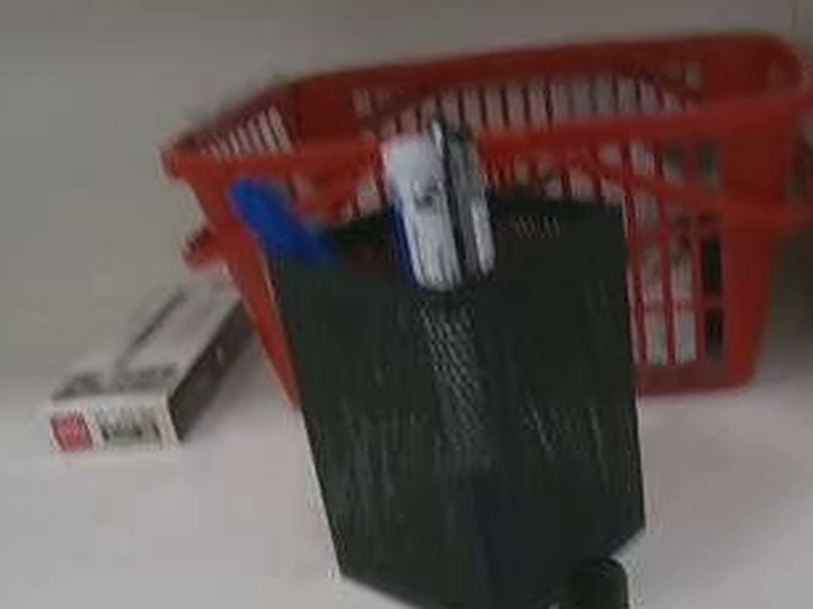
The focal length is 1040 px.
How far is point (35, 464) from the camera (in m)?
0.415
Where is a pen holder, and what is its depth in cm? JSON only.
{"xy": [467, 409], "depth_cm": 25.7}
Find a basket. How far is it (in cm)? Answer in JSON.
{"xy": [673, 131], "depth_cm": 33.9}
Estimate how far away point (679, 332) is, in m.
0.388
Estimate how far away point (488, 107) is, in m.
0.503
